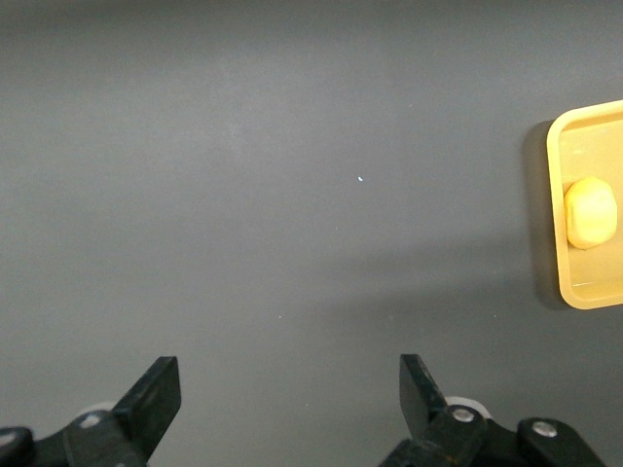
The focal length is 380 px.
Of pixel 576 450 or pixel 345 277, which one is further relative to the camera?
pixel 345 277

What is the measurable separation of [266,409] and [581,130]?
0.593 metres

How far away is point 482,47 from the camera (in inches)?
18.96

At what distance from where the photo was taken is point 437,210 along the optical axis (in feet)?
1.699

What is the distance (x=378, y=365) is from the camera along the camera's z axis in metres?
0.558

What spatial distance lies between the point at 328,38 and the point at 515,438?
495 millimetres

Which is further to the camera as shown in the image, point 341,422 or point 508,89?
point 341,422

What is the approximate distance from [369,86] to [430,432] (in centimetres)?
46.8

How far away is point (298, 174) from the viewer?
1.688 ft

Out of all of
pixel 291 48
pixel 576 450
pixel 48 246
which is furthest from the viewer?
pixel 48 246

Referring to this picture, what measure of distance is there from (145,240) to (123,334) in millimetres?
149

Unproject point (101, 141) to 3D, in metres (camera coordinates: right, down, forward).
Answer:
(-0.292, -0.132, 0.513)

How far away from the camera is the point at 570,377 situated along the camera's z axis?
1.818 ft

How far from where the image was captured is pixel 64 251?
54.1 cm

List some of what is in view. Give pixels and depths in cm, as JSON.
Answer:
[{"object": "potato", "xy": [590, 212], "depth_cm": 46.1}]

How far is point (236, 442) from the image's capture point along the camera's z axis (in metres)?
0.586

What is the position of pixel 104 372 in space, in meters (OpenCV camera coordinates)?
(-0.321, 0.205, 0.571)

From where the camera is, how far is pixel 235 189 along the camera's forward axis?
0.520 meters
